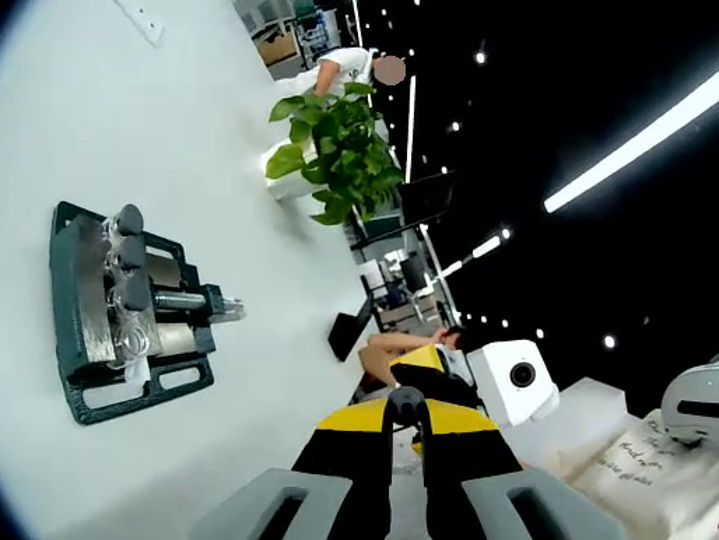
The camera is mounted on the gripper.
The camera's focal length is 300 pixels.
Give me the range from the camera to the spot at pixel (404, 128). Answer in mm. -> Its depth is about 5472mm.
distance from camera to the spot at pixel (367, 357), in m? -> It's about 0.958m away.
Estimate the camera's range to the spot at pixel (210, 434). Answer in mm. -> Around 203mm.
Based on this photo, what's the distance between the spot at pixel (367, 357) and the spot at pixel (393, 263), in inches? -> approx 192.2in
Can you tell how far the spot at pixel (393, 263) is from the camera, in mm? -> It's about 5777mm away.
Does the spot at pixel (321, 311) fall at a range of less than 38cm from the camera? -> no
